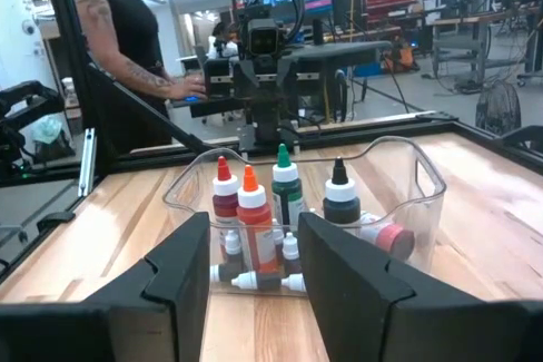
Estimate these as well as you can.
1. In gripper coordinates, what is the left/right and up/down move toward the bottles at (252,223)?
0.8 inches right, 4.9 inches down.
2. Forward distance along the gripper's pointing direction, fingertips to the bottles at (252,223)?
About 8.5 inches.
